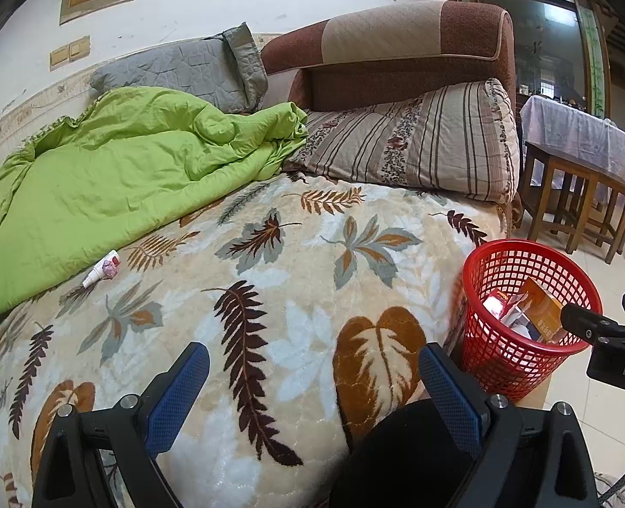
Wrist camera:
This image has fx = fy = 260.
I want to know how far the leaf-patterned blanket @ (273, 259) is from the camera. Report lengths in mm. No need to be exact. -> Approximately 374 mm.
Relative to the camera, is the pink crumpled scrap @ (110, 270) nearer than the grey pillow @ (187, 71)? Reply YES or NO. -> YES
the green quilt @ (114, 173) or the basket @ (526, 311) nearer to camera -> It looks like the basket is nearer.
Would you say the striped pillow @ (423, 143) sits under 300 mm away from the camera? Reply YES or NO. -> NO
What's the camera depth reading for the point at (112, 137) (mm)? No need to be exact. -> About 572 mm.
From the camera, how far is the point at (322, 376) (mm)? No need to be exact. -> About 213 mm.
100 mm — is the point at (467, 404) closer than that to the camera? Reply YES or NO. -> YES
For this image, determine the depth of the point at (150, 321). Report lengths in mm. No need to be exact. -> Looks like 291 mm.
